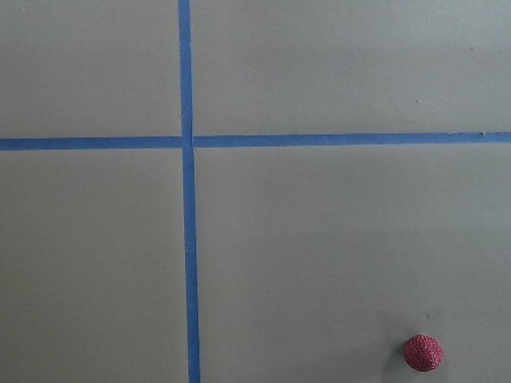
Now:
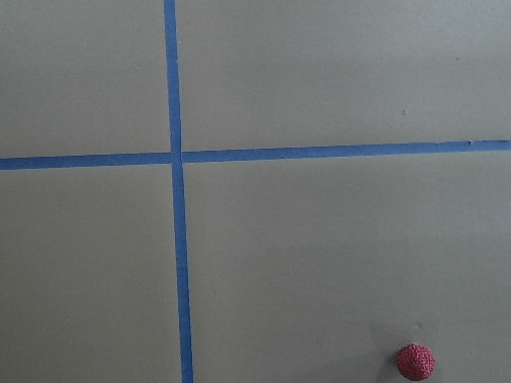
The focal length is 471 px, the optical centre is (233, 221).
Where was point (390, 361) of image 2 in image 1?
[397, 351]
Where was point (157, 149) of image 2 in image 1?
[167, 132]
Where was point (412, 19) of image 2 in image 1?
[427, 8]
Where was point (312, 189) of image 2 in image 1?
[323, 177]
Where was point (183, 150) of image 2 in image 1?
[194, 134]
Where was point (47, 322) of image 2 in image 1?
[53, 305]
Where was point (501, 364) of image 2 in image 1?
[508, 357]
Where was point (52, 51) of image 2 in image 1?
[63, 30]
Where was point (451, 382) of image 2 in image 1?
[458, 374]
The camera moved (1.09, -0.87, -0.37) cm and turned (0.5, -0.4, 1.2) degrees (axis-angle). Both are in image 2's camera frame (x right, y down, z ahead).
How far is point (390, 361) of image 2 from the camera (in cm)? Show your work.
Match in image 1: (397, 351)
Lens distortion: small
Without the rotation = (397, 351) rotated by (-0.5, 0.4, -1.2) degrees = (404, 352)
Parallax in x = 404 - 390 = 14 px
Pixels from centre = 404 - 233 = 171 px
Depth = (focal length × move right - pixels from centre × move ahead) / parallax = (471 × 1.09 - 171 × (-0.37)) / 14 = (513.39 - (-63.27)) / 14 = 576.66 / 14 = 41.2 cm
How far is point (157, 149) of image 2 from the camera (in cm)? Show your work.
Match in image 1: (167, 132)
Lens distortion: small
Without the rotation = (167, 132) rotated by (-0.5, 0.4, -1.2) degrees = (169, 138)
Parallax in x = 169 - 157 = 12 px
Pixels from centre = 169 - 233 = -64 px
Depth = (focal length × move right - pixels from centre × move ahead) / parallax = (471 × 1.09 - (-64) × (-0.37)) / 12 = (513.39 - 23.68) / 12 = 489.71 / 12 = 40.8 cm
